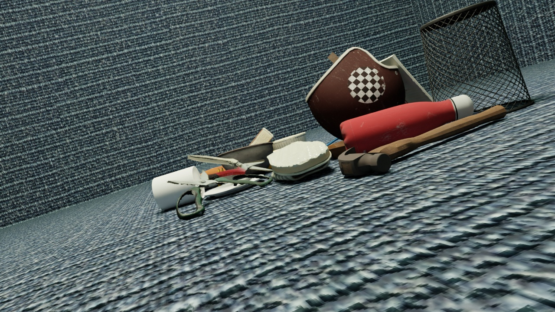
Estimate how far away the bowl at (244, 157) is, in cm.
100.2
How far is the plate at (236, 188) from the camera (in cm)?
84.9
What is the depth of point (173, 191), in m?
0.843
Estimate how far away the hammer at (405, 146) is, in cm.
62.9
